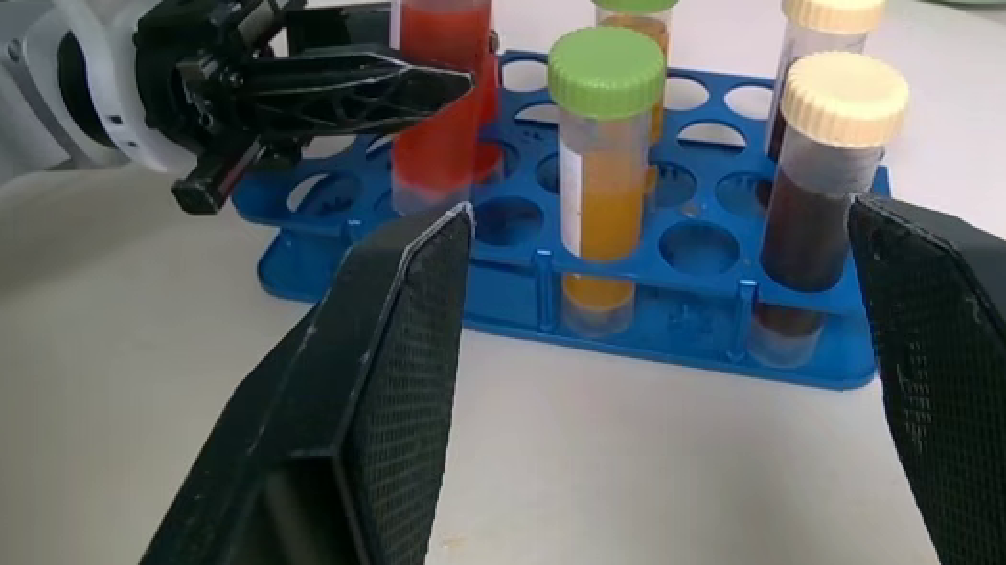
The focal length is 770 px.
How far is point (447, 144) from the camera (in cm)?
25.6
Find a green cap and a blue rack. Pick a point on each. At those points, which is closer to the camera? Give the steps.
Green cap: at (604, 69), depth ≈ 22.0 cm
Blue rack: at (694, 267), depth ≈ 26.9 cm
Comparison: 22.0 < 26.9
Answer: green cap
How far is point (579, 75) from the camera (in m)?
0.217
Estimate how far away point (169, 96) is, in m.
0.231
